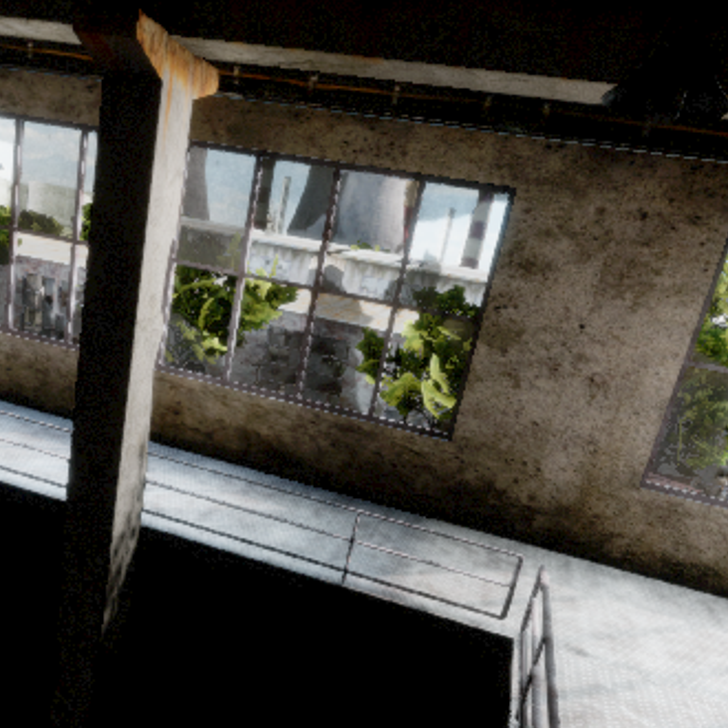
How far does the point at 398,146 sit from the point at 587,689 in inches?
218

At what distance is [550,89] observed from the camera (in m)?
4.90

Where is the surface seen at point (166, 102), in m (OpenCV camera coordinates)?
(-1.41, -1.76, 5.23)

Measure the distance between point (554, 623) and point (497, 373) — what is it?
2.82 m

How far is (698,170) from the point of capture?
7369 millimetres

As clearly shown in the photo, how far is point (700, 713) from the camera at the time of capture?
4.91 metres

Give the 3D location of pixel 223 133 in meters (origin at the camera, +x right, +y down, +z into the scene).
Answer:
(-1.60, -2.45, 8.29)

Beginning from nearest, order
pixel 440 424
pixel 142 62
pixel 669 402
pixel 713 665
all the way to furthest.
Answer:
1. pixel 142 62
2. pixel 713 665
3. pixel 669 402
4. pixel 440 424

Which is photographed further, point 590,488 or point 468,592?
point 590,488

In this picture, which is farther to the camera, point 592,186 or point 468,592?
point 592,186

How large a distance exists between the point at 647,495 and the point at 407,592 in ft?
10.2

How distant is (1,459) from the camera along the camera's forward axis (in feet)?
22.7

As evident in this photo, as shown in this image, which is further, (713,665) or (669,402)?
(669,402)

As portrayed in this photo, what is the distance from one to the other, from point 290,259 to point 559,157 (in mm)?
46991

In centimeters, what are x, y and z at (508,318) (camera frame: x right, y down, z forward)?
(145, -38, 778)

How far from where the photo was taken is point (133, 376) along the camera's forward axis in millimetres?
5402

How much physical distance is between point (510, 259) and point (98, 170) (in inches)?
166

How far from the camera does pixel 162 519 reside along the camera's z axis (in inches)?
247

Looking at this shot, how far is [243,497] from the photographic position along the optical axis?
7.39 m

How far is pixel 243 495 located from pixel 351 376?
22.8 metres

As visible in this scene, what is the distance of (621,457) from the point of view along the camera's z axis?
7620 millimetres

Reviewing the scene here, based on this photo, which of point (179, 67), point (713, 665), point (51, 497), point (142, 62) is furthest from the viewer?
point (51, 497)

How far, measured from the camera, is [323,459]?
27.2ft
